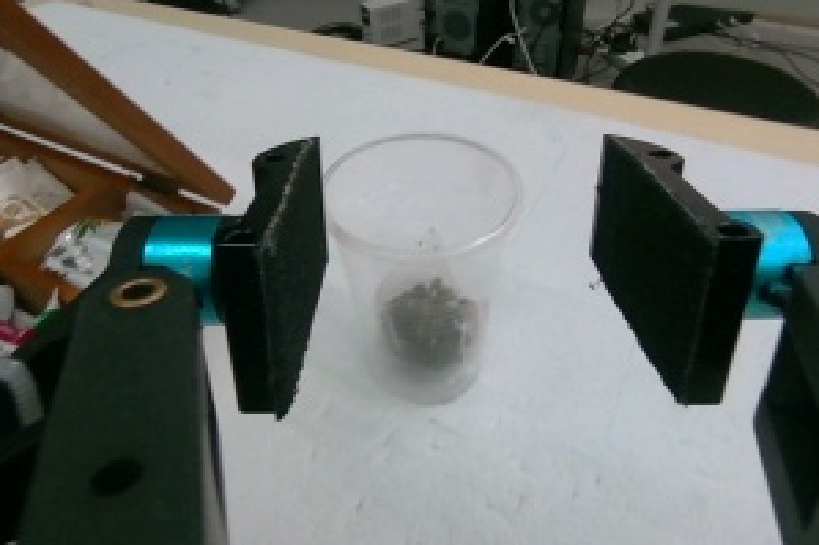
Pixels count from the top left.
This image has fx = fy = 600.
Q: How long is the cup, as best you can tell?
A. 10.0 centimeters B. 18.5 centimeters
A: A
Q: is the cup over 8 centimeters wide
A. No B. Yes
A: A
